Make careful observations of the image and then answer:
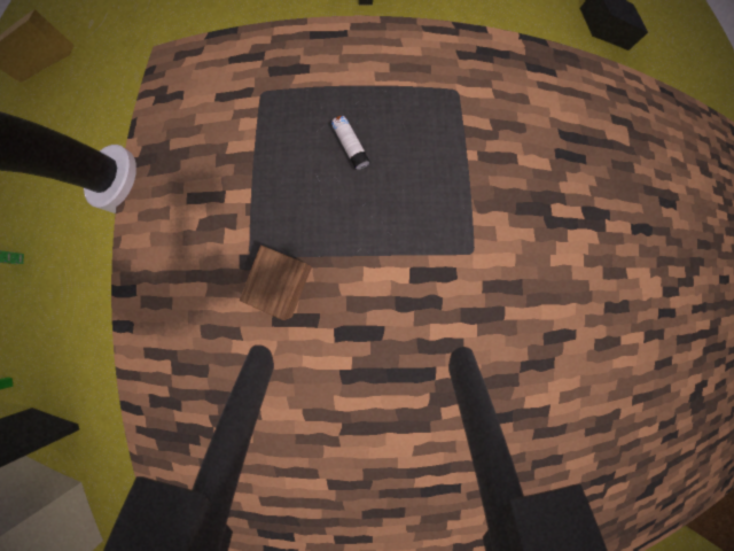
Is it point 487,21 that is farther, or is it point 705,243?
point 487,21

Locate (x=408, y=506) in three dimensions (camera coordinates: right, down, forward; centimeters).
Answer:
(5.3, 29.0, 35.0)

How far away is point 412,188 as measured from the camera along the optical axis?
0.368 m

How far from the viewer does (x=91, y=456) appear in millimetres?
1219

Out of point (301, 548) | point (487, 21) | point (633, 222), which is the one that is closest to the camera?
point (301, 548)

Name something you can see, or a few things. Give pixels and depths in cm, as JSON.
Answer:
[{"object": "block", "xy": [275, 284], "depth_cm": 31.7}, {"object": "battery", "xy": [350, 142], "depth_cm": 35.0}]

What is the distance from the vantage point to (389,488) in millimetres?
351

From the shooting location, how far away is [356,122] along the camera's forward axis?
37.0cm

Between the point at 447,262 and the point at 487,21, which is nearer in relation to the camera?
the point at 447,262

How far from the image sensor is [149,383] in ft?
1.146

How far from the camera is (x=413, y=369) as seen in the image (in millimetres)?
359

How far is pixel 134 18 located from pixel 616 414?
281.4cm

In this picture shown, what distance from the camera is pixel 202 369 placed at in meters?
0.353

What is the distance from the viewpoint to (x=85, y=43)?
4.371 feet

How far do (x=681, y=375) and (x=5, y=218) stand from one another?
3109 millimetres

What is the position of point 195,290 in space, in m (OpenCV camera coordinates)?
(-0.200, 0.018, 0.357)

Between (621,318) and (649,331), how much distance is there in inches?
2.84

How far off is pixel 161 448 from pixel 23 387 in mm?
2123
